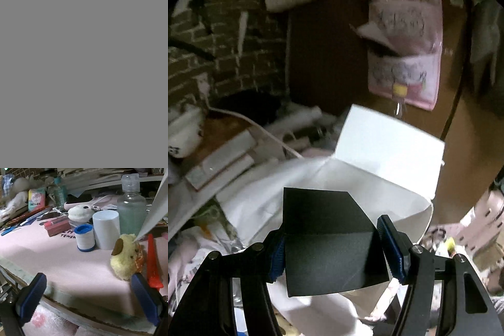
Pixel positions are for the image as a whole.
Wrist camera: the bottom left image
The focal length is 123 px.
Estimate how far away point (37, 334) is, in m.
0.21
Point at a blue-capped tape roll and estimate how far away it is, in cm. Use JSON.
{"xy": [84, 237], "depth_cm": 17.9}
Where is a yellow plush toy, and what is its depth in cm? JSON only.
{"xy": [126, 257], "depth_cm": 13.1}
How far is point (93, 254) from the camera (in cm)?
18.5
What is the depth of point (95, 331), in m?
0.20
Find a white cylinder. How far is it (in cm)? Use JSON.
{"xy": [106, 229], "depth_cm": 16.9}
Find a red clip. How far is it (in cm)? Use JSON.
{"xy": [152, 263], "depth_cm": 13.2}
